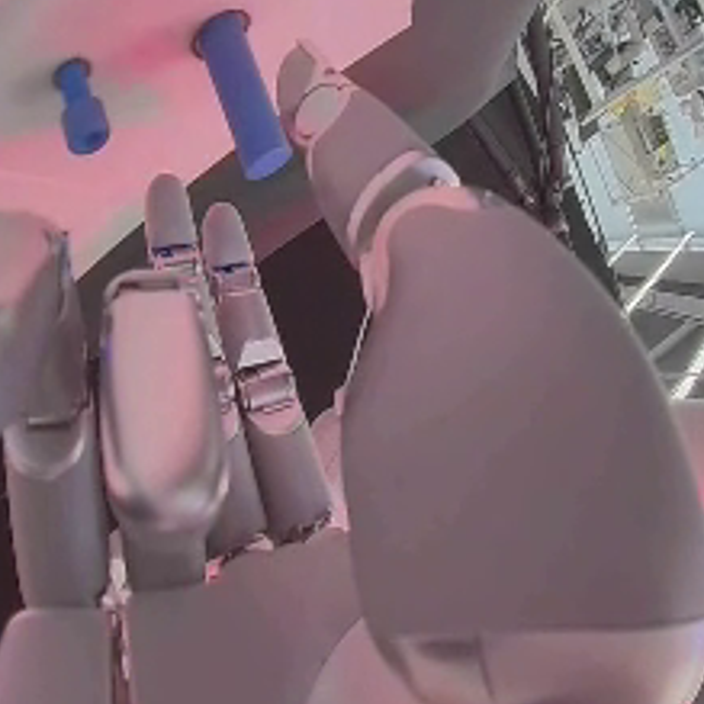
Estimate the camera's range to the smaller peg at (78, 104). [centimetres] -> Roughly 9.7 cm
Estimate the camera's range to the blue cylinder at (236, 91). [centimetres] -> Roughly 12.4 cm
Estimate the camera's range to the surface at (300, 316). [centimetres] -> Roughly 67.6 cm
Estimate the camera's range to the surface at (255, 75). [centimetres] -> Roughly 12.5 cm
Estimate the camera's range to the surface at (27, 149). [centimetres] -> Roughly 11.6 cm
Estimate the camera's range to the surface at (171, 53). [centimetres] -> Roughly 12.4 cm
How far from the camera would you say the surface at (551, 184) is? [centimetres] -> Roughly 62.8 cm
